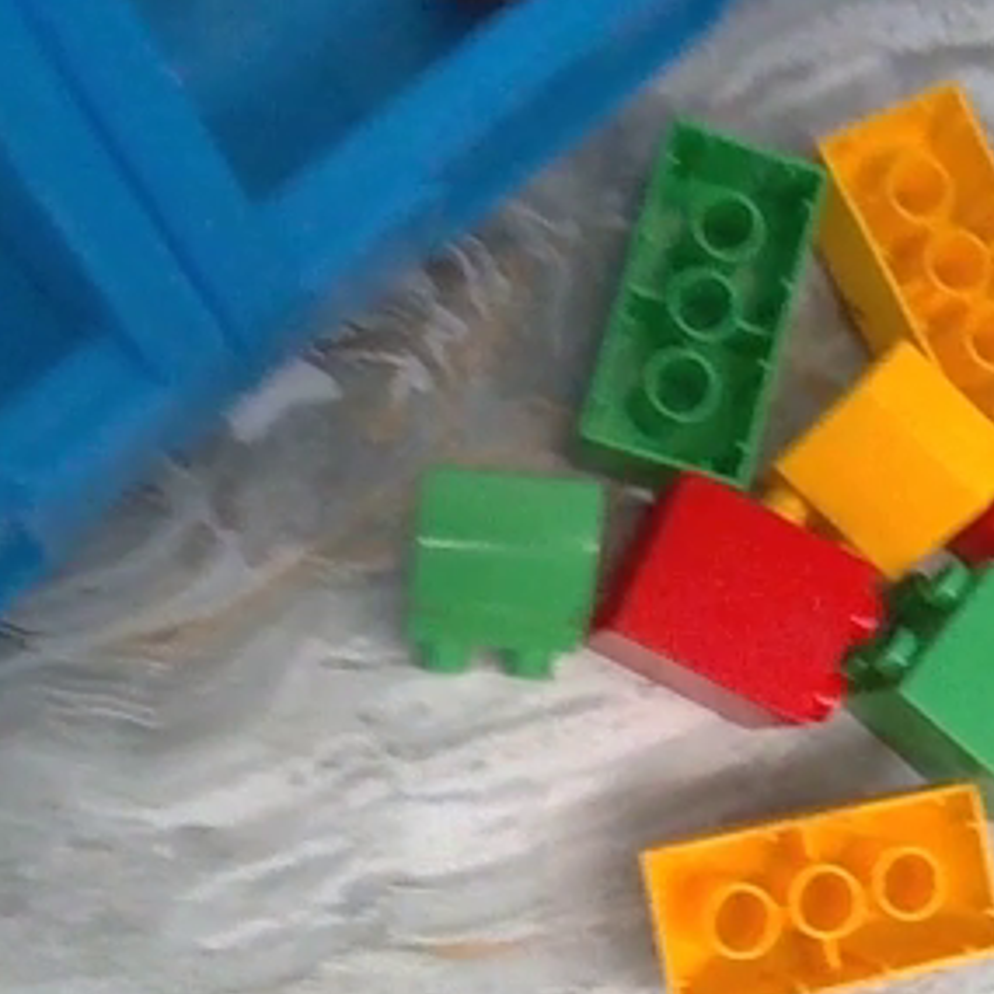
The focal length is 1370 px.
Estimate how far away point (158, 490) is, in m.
0.26
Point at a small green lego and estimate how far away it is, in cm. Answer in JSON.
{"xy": [503, 573], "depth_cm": 23.7}
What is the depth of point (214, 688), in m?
0.26
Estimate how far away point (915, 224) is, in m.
0.26
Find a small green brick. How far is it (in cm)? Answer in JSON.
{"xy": [720, 242], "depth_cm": 26.2}
